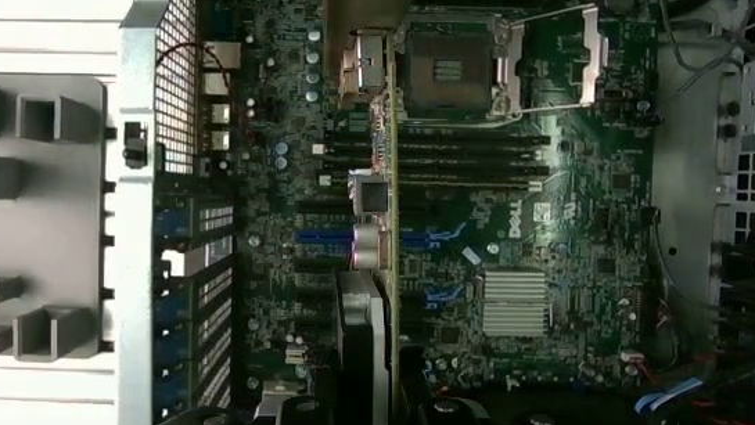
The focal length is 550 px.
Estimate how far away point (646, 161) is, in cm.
37.3
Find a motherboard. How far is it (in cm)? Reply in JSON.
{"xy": [522, 280], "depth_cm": 37.4}
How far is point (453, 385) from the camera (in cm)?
37.6
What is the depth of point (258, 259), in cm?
38.2
